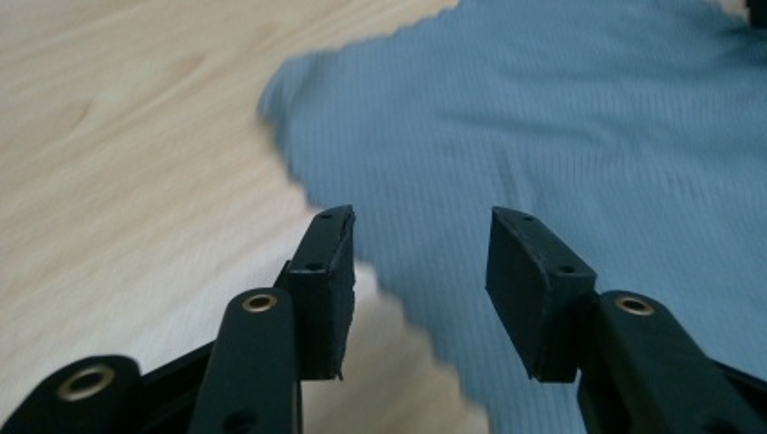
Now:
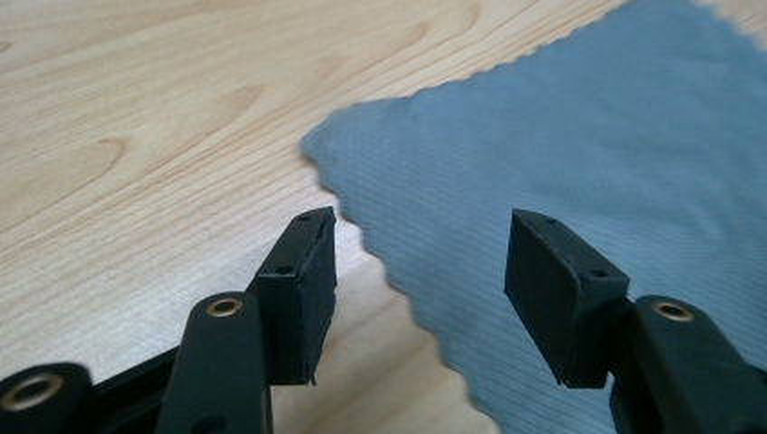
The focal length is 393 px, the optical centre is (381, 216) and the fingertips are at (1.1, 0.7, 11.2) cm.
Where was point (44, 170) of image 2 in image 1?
[23, 133]
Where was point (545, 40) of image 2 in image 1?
out of view
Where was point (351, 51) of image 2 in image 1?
[284, 19]
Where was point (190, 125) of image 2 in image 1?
[142, 90]
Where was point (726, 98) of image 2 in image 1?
[637, 31]
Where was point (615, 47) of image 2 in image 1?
out of view
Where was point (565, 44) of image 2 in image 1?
out of view
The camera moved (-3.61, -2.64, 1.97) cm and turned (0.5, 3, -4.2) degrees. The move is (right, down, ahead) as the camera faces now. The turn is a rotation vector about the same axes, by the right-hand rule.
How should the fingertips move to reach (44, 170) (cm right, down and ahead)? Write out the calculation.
In image 1: (23, 133)
Lens distortion: small
With the camera's turn undone = (23, 133) rotated by (-0.5, -3, 4.2) degrees = (-8, 104)
Parallax in y = 104 - 170 = -66 px
Pixels from centre = 104 - 216 = -112 px
Depth = (focal length * move down - pixels from centre * move ahead) / parallax = (393 * (-2.64) - (-112) * 1.97) / (-66) = (-1037.52 - (-220.64)) / (-66) = -816.88 / (-66) = 12.4 cm
Right of the camera: about -10.8 cm
Down from the camera: about -1.5 cm
From the fingertips = (right, down, depth) - fingertips = (-10.8, -1.5, 12.4) - (1.1, 0.7, 11.2) = (-11.9, -2.2, 1.2) cm
Between the fingers? no
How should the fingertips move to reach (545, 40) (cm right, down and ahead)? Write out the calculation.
In image 1: out of view, so can't triangulate
Depth by eye: about 18.8 cm
Right of the camera = (x - centre x) * depth / focal length = (545 - 381) * 18.8 / 393 = 7.8 cm
Down from the camera = (y - centre y) * depth / focal length = (40 - 216) * 18.8 / 393 = -8.4 cm
From the fingertips = (right, down, depth) - fingertips = (7.8, -8.4, 18.8) - (1.1, 0.7, 11.2) = (6.7, -9.1, 7.6) cm
Between the fingers? no
